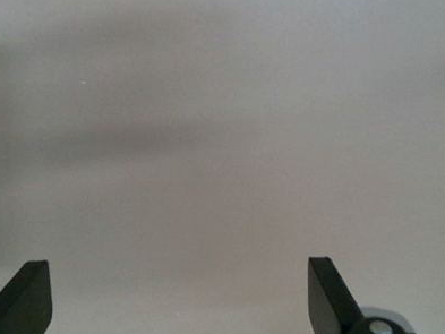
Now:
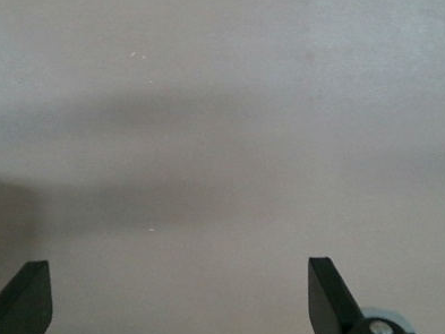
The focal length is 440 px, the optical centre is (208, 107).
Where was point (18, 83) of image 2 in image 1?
out of view
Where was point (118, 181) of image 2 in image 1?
[47, 40]
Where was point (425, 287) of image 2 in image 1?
[325, 115]
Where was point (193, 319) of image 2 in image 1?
[128, 158]
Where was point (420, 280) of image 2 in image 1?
[321, 109]
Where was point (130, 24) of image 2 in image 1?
out of view
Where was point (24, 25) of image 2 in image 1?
out of view
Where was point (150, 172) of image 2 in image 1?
[75, 29]
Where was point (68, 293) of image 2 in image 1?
[16, 145]
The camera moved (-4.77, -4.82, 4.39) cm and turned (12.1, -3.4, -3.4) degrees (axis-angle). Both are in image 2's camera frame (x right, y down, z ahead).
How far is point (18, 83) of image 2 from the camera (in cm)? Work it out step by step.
Same point in image 1: out of view, so can't triangulate
Depth by eye ≈ 38.7 cm
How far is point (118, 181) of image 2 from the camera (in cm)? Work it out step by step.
Same point in image 1: (47, 40)
Lens distortion: small
Without the rotation = (47, 40) rotated by (-12.1, 3.4, 3.4) degrees = (79, 125)
Disparity in y = 125 - 181 = -56 px
Pixels from centre = 125 - 107 = 18 px
Depth = (focal length · move down - pixels from centre · move ahead) / disparity = (440 · (-4.82) - 18 · 4.39) / (-56) = (-2120.8 - 79.02) / (-56) = -2199.82 / (-56) = 39.3 cm
